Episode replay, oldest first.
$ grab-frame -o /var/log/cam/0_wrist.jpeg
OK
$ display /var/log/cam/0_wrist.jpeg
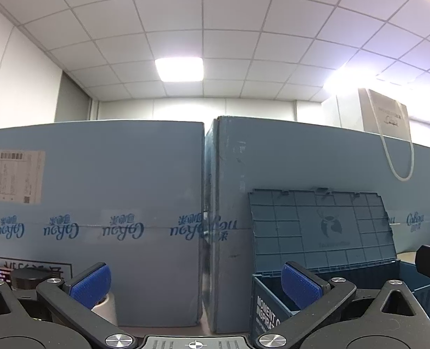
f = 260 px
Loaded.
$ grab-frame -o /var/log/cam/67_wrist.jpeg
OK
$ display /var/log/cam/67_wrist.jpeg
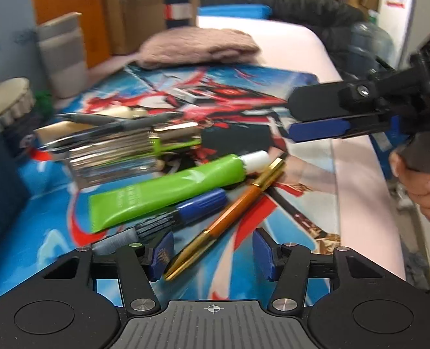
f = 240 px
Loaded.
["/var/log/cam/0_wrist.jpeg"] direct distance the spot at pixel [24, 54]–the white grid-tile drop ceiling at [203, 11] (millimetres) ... 1899
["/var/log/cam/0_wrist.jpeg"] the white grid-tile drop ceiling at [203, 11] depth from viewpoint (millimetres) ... 2097
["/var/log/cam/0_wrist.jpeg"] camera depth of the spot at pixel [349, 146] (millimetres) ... 332
